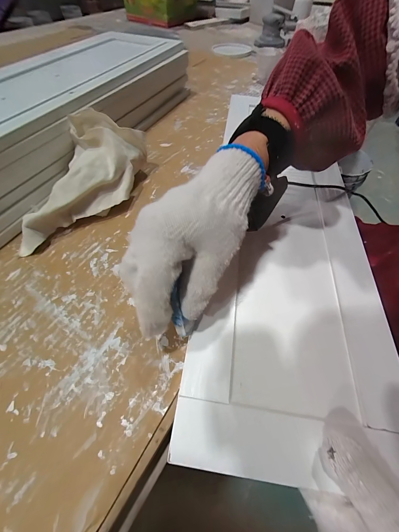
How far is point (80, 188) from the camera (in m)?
0.252
